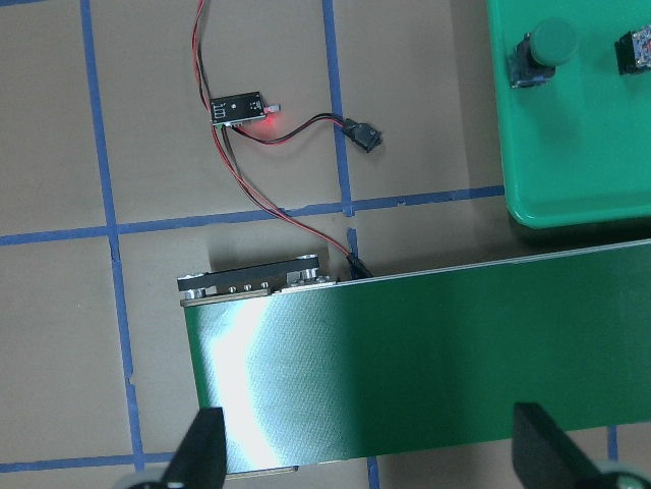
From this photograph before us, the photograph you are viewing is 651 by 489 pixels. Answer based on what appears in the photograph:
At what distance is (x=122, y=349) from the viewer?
486 millimetres

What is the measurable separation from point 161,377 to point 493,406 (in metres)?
0.325

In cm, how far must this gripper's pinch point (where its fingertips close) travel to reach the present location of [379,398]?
25.1

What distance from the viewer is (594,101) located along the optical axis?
0.451 meters

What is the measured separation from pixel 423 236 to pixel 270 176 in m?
0.164

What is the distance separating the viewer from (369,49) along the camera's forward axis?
46.0cm

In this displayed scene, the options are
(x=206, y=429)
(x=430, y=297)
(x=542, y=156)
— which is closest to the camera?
(x=206, y=429)

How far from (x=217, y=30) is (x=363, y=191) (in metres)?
0.215

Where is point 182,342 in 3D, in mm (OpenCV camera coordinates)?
(-151, 102, 483)

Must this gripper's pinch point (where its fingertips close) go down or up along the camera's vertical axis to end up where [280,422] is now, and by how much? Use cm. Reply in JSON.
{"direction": "down", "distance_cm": 9.3}

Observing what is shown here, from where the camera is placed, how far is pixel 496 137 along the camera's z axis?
460mm

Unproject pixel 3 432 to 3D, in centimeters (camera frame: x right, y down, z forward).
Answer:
(-34.7, 20.0, 49.7)

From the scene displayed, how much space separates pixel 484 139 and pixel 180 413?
41.4 cm

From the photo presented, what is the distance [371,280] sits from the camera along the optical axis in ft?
1.296

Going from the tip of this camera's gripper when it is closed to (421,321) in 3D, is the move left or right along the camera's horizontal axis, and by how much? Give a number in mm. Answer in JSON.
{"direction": "right", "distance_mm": 65}

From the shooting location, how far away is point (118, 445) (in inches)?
19.37

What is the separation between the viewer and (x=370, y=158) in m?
0.465

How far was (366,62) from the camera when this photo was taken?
461 mm

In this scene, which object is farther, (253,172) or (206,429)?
(253,172)

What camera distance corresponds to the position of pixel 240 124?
46.3cm

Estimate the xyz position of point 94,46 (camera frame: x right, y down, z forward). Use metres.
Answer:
(-0.237, -0.198, 0.471)

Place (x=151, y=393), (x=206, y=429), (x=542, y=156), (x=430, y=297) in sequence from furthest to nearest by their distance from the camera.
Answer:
(x=151, y=393) > (x=542, y=156) > (x=430, y=297) > (x=206, y=429)

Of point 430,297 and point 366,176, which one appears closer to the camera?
point 430,297

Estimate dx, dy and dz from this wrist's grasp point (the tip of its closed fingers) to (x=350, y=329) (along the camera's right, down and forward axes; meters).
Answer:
(0.005, 0.014, 0.236)

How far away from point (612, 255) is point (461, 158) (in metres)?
0.158

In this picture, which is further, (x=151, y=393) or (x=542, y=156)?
(x=151, y=393)

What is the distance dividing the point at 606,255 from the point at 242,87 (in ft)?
1.200
